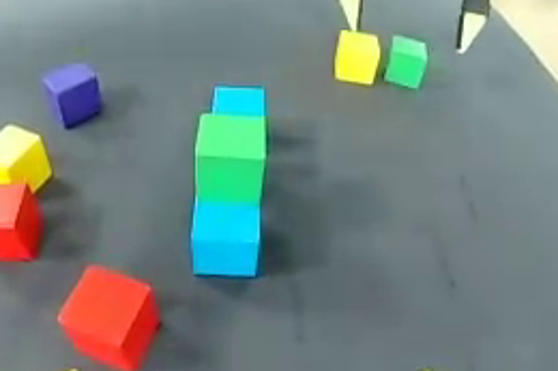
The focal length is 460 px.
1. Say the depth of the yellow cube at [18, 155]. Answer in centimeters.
about 22.0cm
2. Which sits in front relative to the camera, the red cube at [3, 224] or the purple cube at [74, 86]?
the red cube
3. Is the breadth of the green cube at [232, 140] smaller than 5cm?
yes
